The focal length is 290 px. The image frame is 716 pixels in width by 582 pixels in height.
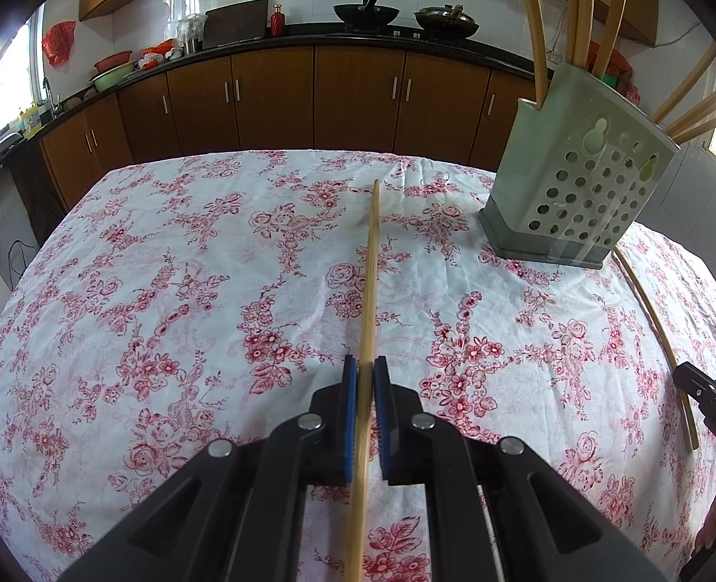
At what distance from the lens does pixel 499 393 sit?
0.119 meters

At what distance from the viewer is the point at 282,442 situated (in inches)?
2.54

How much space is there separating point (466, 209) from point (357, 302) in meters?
0.130

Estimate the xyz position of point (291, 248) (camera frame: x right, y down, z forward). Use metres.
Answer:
(-0.041, -0.026, 0.172)

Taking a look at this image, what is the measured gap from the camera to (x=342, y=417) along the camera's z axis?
0.254 feet

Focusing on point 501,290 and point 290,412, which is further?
point 501,290

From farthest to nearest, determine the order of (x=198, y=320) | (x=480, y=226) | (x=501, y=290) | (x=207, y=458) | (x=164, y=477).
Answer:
(x=480, y=226)
(x=501, y=290)
(x=198, y=320)
(x=164, y=477)
(x=207, y=458)

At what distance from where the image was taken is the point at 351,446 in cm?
7.0

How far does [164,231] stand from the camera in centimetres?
17.8

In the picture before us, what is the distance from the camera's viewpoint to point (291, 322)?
0.454 ft

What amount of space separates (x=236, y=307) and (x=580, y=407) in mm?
192

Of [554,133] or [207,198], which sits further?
[207,198]

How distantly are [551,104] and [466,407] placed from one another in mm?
161

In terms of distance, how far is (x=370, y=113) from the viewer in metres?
1.061

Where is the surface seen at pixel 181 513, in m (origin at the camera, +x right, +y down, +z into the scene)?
(-0.040, 0.049, 0.041)

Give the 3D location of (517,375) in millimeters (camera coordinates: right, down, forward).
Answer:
(80, 42, 125)

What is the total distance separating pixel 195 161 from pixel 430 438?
1.064ft

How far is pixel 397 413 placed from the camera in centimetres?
7.9

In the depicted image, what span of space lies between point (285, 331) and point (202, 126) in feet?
4.672

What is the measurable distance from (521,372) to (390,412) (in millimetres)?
88

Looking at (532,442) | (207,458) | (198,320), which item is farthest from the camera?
(198,320)

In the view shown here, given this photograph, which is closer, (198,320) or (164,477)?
(164,477)

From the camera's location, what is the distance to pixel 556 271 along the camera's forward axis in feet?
0.588
